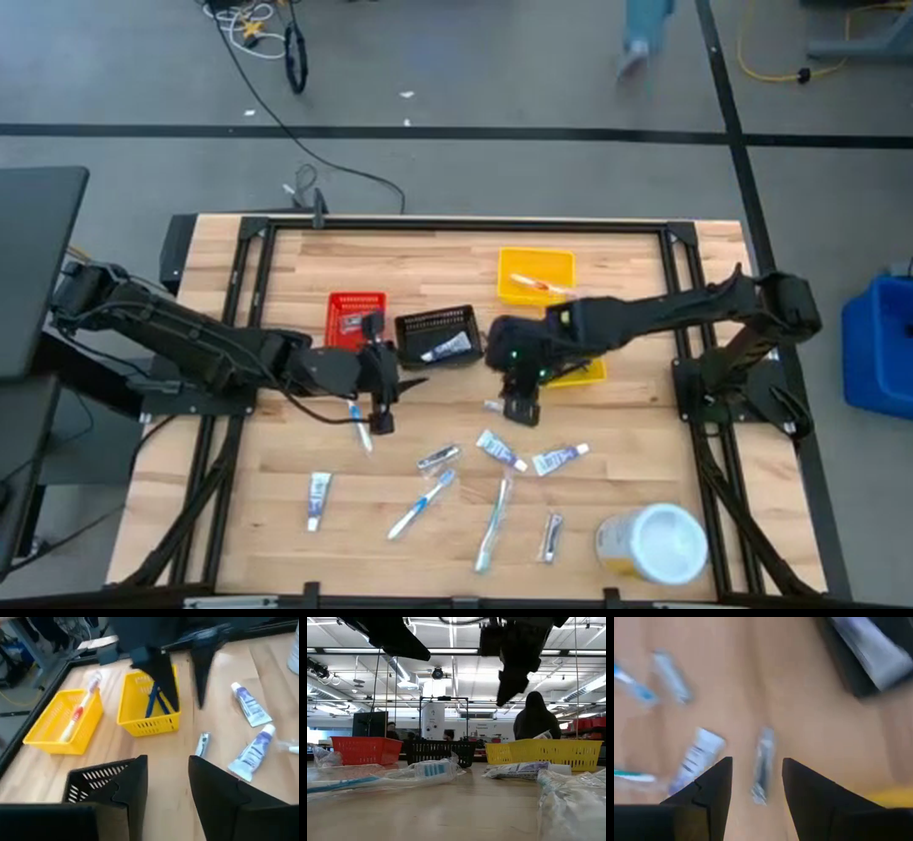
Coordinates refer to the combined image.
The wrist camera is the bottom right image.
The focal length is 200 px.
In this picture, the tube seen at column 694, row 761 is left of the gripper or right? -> Left
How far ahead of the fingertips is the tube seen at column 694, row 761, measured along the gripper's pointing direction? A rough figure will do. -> 10 centimetres
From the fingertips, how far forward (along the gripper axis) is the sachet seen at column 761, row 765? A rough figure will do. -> 9 centimetres
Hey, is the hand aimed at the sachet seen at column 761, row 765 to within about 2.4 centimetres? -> Nope
